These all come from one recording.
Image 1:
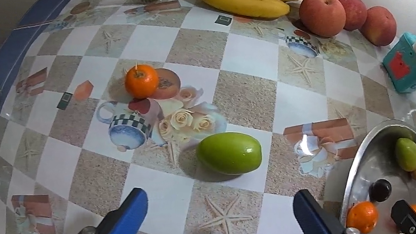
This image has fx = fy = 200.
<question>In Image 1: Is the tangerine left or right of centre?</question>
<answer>right</answer>
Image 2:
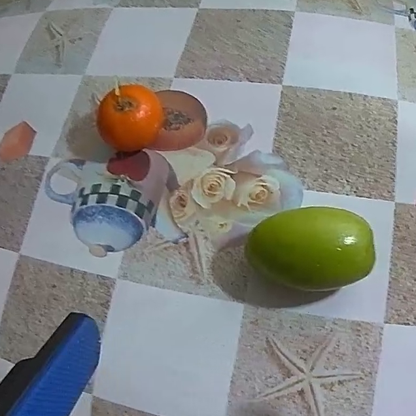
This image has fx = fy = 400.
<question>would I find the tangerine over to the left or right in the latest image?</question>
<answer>left</answer>
